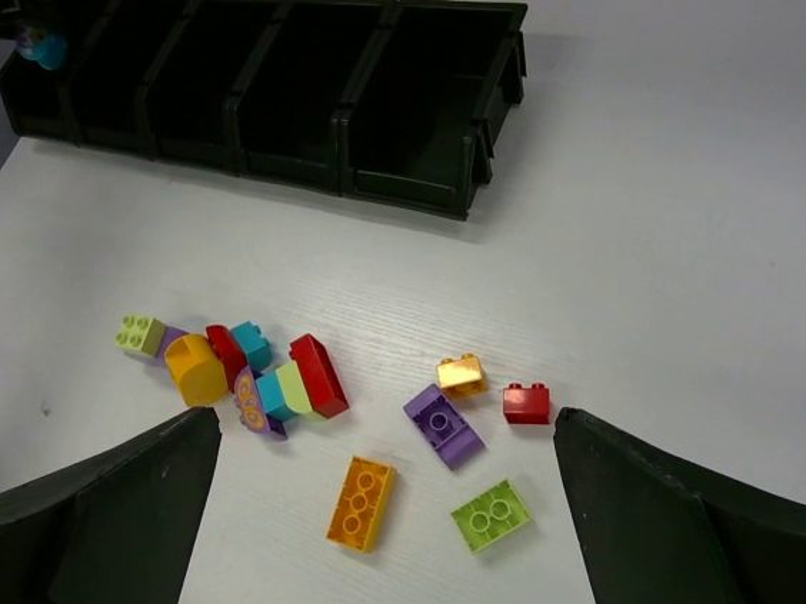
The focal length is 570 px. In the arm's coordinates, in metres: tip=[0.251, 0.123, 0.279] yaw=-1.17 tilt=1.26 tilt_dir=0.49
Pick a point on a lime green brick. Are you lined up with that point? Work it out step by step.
Lime green brick: at (495, 513)
Where the gripper would land if lowered straight down: (500, 513)
Gap right in the picture ≈ -0.004 m
Gap up in the picture ≈ 0.000 m
Picture right, in the arm's axes = (cos(yaw), sin(yaw)) = (cos(-1.17), sin(-1.17)) = (0.390, -0.921)
Picture up, in the arm's axes = (-sin(yaw), cos(yaw)) = (0.921, 0.390)
Move = gap right × picture right + gap up × picture up = -0.004 × (0.390, -0.921) + 0.000 × (0.921, 0.390) = (-0.002, 0.004) m
Target = tip + move = (0.251, 0.123) + (-0.002, 0.004) = (0.249, 0.127) m
Distance to move = √((-0.002)² + 0.004²) = 0.004 m
Lined up (within 0.02 m)? 0.004 < 0.02, so yes
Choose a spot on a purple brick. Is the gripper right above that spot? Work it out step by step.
Purple brick: at (448, 431)
Where the gripper would land if lowered straight down: (500, 513)
Gap right in the picture ≈ -0.035 m
Gap up in the picture ≈ 0.059 m
Picture right, in the arm's axes = (cos(yaw), sin(yaw)) = (cos(-1.17), sin(-1.17)) = (0.390, -0.921)
Picture up, in the arm's axes = (-sin(yaw), cos(yaw)) = (0.921, 0.390)
Move = gap right × picture right + gap up × picture up = -0.035 × (0.390, -0.921) + 0.059 × (0.921, 0.390) = (0.041, 0.055) m
Target = tip + move = (0.251, 0.123) + (0.041, 0.055) = (0.292, 0.178) m
Distance to move = √(0.041² + 0.055²) = 0.069 m
Lined up (within 0.02 m)? 0.069 ≥ 0.02, so no
